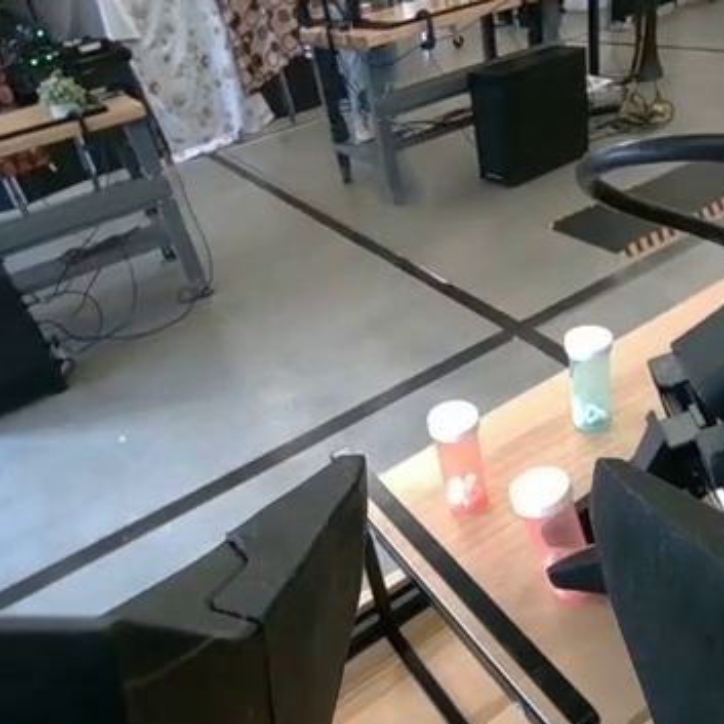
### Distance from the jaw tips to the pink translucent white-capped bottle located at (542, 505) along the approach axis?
15.2 cm

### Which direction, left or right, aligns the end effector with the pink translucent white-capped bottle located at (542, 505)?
Right

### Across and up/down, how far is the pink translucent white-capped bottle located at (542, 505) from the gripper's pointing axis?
Right 3.7 cm, then down 9.5 cm

